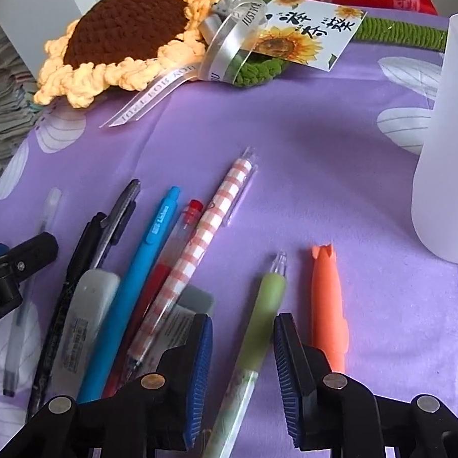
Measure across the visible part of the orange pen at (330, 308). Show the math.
Real size ~ 1.3 cm
Edge pixels: (310, 308), (343, 308)
Apparent size = 343 - 310 = 33 px
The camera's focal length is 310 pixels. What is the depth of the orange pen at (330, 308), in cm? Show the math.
Depth = focal length * real size / apparent size = 310 * 1.3 / 33 = 12.2 cm
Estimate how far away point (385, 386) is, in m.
0.108
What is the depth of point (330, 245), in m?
0.133
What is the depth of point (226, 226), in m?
0.160
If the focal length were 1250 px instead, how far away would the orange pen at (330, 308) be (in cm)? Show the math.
Depth = focal length * real size / apparent size = 1250 * 1.3 / 33 = 49.2 cm
